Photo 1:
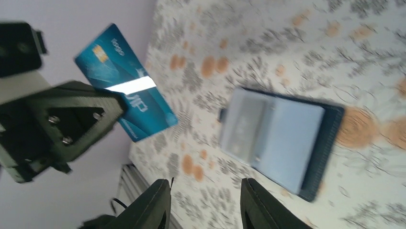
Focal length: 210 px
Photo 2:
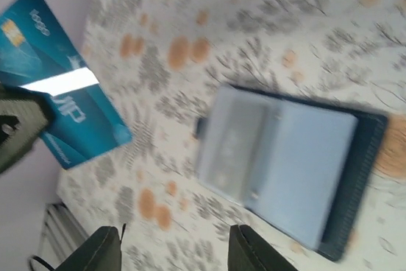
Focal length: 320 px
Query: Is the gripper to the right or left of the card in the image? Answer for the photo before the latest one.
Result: right
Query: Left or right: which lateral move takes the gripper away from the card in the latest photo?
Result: right
